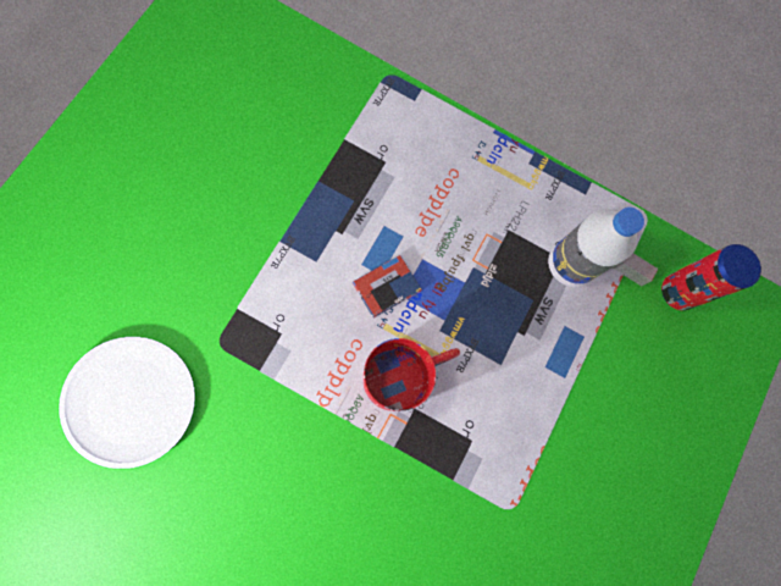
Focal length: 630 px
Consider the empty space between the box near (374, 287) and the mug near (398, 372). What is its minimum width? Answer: About 4.3 cm
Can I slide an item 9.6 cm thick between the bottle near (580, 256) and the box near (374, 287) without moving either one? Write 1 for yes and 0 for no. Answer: 1
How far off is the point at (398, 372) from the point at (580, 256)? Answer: About 26.1 cm
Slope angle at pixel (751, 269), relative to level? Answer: About 0°
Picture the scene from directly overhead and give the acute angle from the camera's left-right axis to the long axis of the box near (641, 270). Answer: About 33°
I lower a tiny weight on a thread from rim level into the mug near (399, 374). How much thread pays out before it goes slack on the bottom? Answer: About 6.5 cm
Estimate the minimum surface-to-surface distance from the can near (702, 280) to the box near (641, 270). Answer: About 2.2 cm
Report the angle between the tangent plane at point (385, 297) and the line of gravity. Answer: About 90°
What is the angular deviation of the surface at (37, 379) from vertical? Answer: About 90°
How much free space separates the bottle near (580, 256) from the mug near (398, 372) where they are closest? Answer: About 17.6 cm
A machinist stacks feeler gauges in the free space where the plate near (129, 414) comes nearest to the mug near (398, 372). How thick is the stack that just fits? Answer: About 19.9 cm
